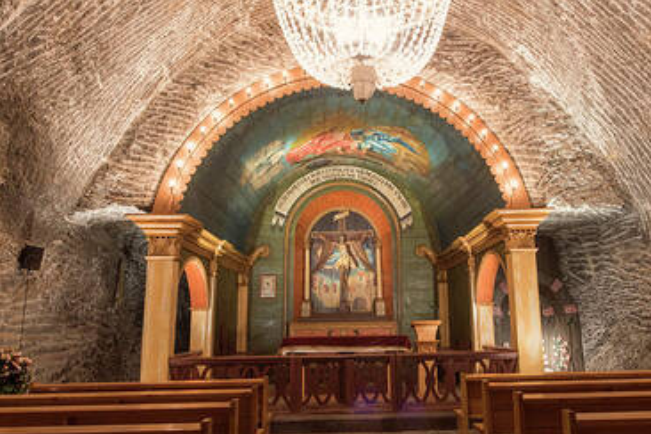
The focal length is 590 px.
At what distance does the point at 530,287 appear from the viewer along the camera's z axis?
942 centimetres

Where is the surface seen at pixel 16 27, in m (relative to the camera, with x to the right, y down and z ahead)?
(-3.19, -1.98, 6.39)

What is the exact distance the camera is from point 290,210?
16708 mm

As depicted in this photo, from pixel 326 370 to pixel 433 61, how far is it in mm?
5429

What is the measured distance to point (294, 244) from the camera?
16.7 metres

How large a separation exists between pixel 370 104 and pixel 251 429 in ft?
24.8

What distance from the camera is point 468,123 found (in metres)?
10.0

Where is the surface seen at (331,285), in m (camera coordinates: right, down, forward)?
(0.21, 1.88, 16.40)

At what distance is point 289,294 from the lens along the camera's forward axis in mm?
16301

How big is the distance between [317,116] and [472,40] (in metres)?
3.63

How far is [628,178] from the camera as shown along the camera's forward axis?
8.93 metres

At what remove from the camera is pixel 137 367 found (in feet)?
42.0

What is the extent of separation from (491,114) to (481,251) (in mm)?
3037

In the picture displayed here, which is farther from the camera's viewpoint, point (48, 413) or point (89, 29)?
point (89, 29)

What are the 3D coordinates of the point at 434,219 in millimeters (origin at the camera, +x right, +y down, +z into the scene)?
(2964, 64, 15689)

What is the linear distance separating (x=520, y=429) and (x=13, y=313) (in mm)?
7029

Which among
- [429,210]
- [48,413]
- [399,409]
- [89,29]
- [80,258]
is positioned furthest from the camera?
[429,210]

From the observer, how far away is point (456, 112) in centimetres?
1012

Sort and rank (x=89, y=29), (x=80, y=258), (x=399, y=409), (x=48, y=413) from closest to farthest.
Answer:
(x=48, y=413)
(x=89, y=29)
(x=399, y=409)
(x=80, y=258)

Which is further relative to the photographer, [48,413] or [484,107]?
[484,107]

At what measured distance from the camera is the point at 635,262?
9.57 meters

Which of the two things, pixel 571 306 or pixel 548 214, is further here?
pixel 571 306

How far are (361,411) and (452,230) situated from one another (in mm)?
6609
